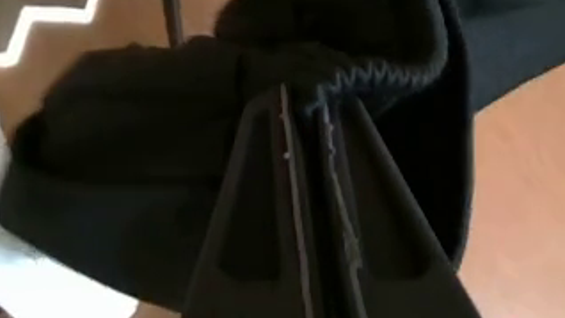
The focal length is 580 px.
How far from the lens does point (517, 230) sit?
4.290ft

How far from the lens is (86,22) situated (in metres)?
1.32

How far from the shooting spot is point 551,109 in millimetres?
1379

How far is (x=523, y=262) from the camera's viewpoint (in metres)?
1.29

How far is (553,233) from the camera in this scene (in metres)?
1.31

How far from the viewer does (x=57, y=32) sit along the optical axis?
4.278ft

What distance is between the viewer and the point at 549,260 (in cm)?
129.5

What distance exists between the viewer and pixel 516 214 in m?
1.32
